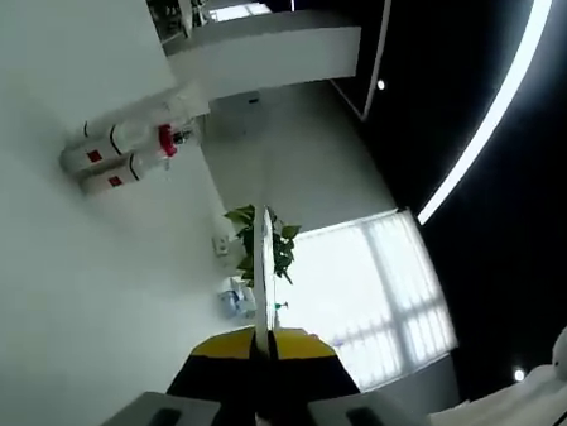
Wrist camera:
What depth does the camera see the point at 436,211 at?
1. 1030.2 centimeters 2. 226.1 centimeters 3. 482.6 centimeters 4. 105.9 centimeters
2
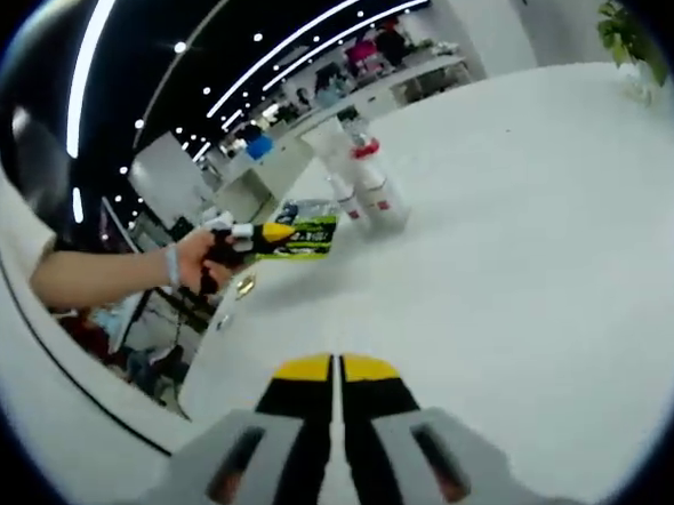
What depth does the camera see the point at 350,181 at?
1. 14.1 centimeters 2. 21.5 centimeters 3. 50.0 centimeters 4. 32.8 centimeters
4
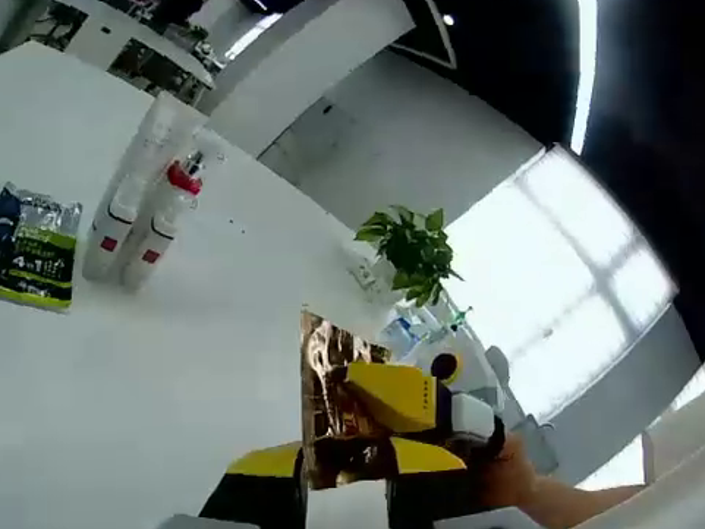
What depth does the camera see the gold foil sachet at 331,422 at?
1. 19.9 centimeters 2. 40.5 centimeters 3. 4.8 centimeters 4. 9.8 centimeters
4
